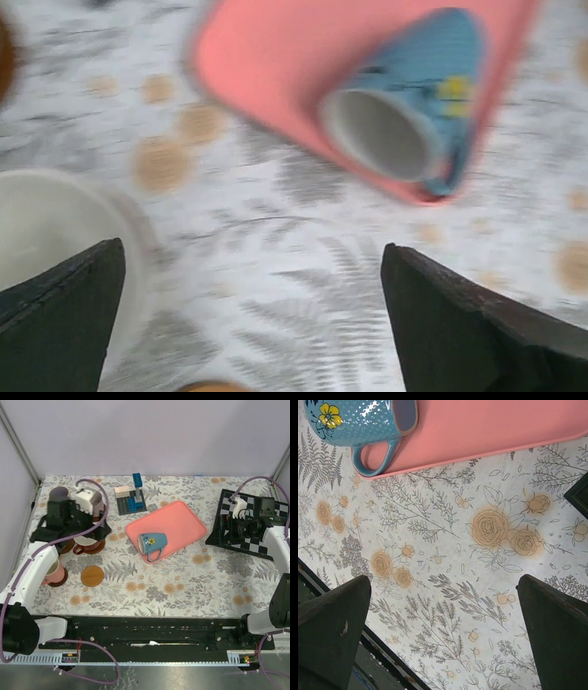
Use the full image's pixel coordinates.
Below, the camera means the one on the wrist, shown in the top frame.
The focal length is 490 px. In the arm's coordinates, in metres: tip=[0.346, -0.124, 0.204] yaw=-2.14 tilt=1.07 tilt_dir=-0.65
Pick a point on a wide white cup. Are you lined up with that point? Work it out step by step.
Wide white cup: pixel (8, 248)
Going straight down, the gripper lands at: (214, 275)
Offset right in the picture ≈ -0.130 m
Offset up in the picture ≈ 0.015 m
Picture right, in the arm's axes = (cos(yaw), sin(yaw)) = (cos(-2.14), sin(-2.14)) = (-0.539, -0.842)
Picture up, in the arm's axes = (-sin(yaw), cos(yaw)) = (0.842, -0.539)
Move = offset right × picture right + offset up × picture up = -0.130 × (-0.539, -0.842) + 0.015 × (0.842, -0.539) = (0.083, 0.101) m
New position = tip + move = (0.346, -0.124) + (0.083, 0.101) = (0.429, -0.023) m
Distance to move = √(0.083² + 0.101²) = 0.131 m
Lined up (within 0.02 m)? 0.131 ≥ 0.02, so no
